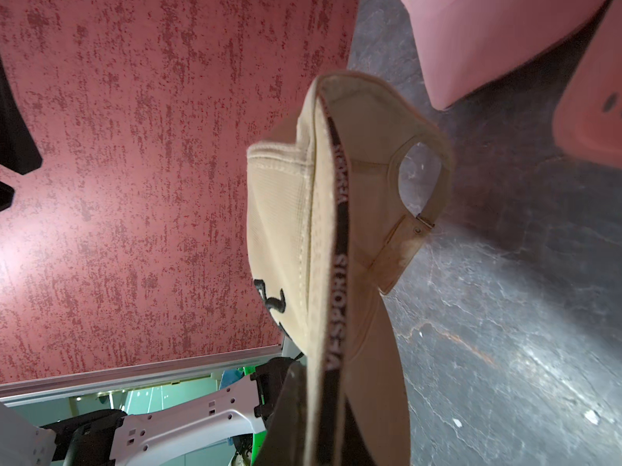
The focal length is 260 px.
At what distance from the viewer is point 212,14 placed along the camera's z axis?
0.443 meters

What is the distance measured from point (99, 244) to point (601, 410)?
2.358 feet

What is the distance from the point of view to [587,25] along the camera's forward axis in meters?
0.177

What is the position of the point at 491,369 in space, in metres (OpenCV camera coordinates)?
(0.159, 0.112, 0.234)

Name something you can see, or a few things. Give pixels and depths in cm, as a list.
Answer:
- cap (292, 225): 10.4 cm

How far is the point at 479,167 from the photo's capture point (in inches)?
9.62

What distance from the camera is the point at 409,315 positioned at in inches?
12.81

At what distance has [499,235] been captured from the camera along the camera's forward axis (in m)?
0.228

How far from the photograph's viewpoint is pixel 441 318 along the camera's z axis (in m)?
0.283

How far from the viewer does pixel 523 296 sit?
0.693 feet

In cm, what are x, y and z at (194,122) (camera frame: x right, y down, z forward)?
(-22.4, -19.9, 49.9)

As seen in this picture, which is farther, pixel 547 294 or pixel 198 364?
pixel 198 364

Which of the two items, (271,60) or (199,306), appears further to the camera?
(199,306)

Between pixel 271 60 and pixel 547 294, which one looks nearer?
pixel 547 294

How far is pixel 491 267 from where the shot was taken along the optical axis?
0.767 feet

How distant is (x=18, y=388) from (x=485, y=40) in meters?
0.994

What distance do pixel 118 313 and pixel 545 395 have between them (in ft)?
2.428

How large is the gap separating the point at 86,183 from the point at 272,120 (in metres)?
0.368
